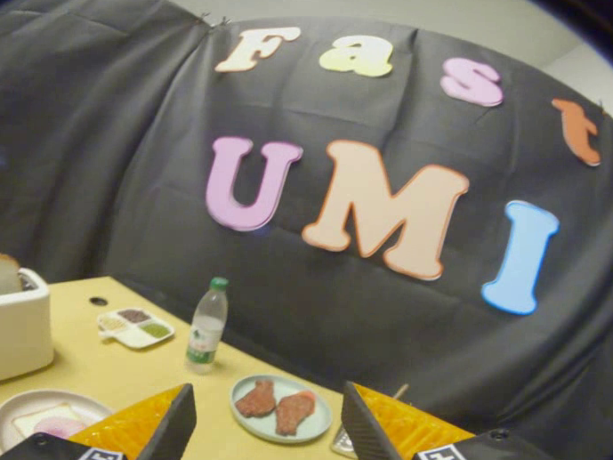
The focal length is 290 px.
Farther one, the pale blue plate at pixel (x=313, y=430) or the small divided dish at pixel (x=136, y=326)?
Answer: The small divided dish.
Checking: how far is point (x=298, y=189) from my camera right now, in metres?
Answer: About 0.713 metres.
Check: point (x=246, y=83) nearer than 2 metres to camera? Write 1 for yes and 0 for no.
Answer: 1
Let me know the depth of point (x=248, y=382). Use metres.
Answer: About 0.506 metres.
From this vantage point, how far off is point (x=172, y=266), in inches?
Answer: About 31.8 inches.
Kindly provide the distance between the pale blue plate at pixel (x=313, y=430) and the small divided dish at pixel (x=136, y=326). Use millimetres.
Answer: About 472 millimetres.
